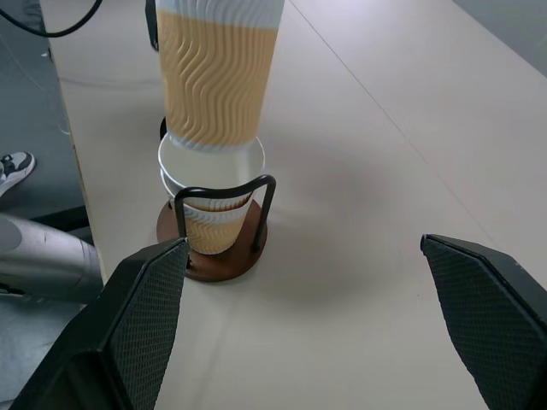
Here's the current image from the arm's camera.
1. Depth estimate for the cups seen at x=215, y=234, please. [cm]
25.9
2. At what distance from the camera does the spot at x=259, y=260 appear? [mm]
318
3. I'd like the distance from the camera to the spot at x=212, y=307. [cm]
28.7
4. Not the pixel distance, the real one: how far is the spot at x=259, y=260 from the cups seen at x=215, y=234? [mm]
73
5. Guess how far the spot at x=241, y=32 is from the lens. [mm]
149
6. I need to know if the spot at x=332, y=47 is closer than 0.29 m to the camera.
no
